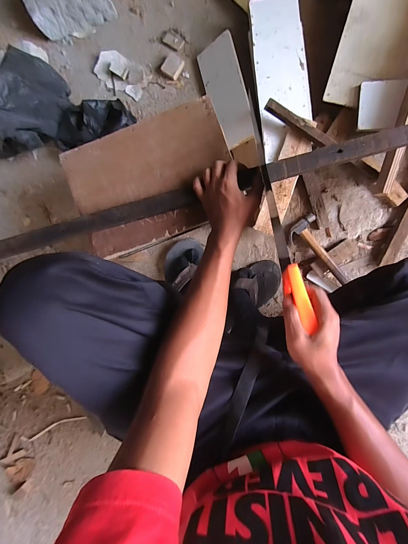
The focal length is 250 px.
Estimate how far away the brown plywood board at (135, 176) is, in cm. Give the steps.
Opposite edges: (77, 207), (228, 148)
Real size ≈ 31.5 cm
Apparent size = sqrt((228 - 77)^2 + (207 - 148)^2) = 162 px
Distance from the camera = focal length * real size / apparent size = 250 * 31.5 / 162 = 48.6 cm
